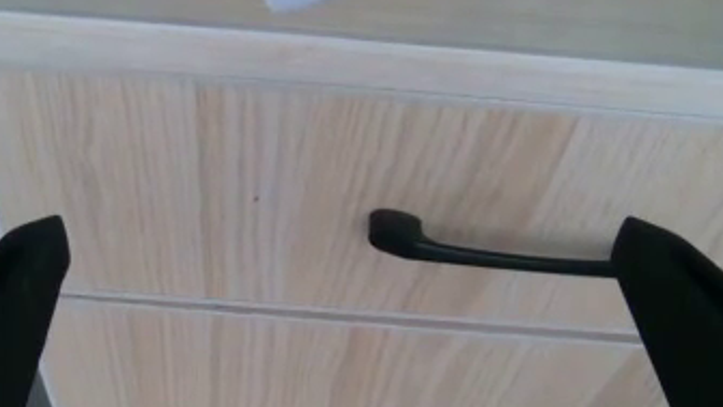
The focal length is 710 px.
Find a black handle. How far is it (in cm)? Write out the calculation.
Pixel: (489, 257)
Opposite edges: (368, 226), (568, 275)
Span in pixels = sqrt((568 - 368)**2 + (275 - 226)**2) = 206 px
Physical span ~ 9.0 cm
Distance = focal length * physical span / span in pixels = 710 * 9.0 / 206 = 31.0 cm
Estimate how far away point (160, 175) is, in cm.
29.4
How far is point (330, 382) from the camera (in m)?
0.393
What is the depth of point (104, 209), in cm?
30.8
